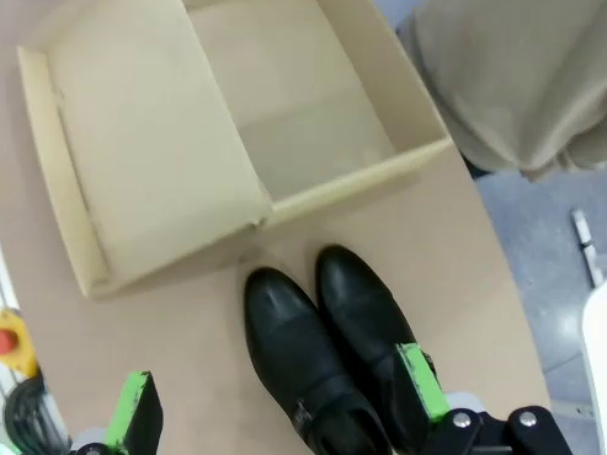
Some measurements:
sensor-to-tan cardboard box at [287, 91] distance: 55.4 cm
deeper of point [187, 402] and point [461, 234]: point [461, 234]
proximity winner point [53, 196] vs point [384, 284]: point [53, 196]
depth of point [388, 437]: 44.0 cm
point [255, 276] camera distance: 47.7 cm
